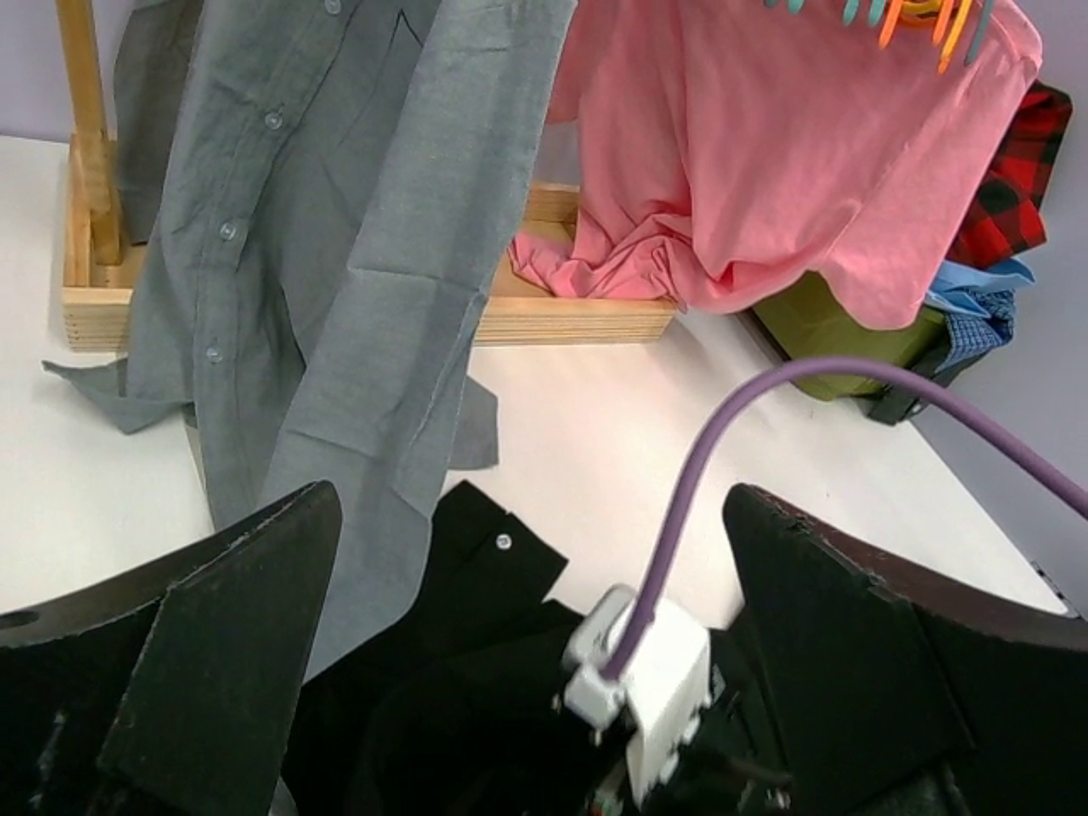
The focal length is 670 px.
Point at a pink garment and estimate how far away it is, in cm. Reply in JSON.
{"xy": [760, 148], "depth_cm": 59.9}
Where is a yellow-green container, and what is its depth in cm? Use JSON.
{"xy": [806, 322], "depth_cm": 79.3}
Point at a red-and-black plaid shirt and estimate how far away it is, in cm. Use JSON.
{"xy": [1003, 225], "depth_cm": 69.9}
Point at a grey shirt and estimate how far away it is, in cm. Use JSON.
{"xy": [357, 140], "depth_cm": 44.8}
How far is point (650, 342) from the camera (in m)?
0.777
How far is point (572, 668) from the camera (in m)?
0.253
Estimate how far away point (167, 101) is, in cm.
56.2
